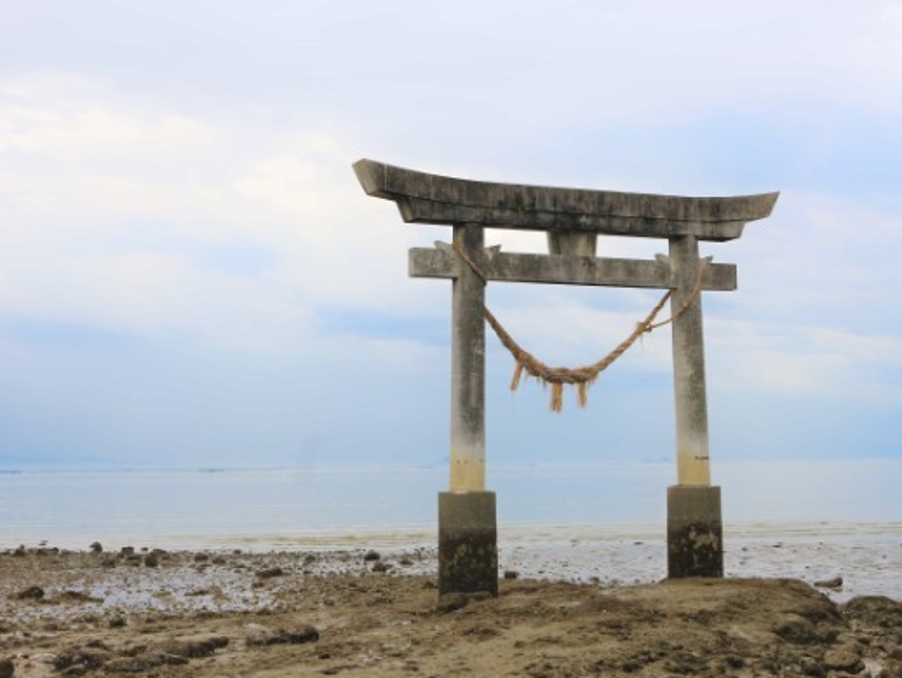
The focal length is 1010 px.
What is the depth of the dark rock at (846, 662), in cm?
875.0
